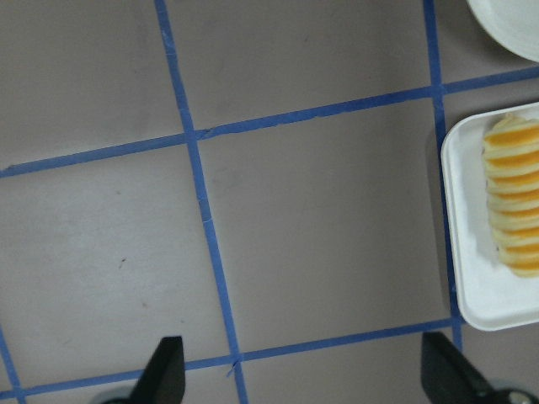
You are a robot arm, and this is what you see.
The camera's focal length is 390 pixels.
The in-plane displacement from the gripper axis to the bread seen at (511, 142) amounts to 0.197 meters to the right and 0.089 meters up.
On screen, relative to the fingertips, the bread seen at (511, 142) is higher.
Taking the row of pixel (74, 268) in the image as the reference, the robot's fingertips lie below it.
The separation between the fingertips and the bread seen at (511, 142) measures 0.290 meters.
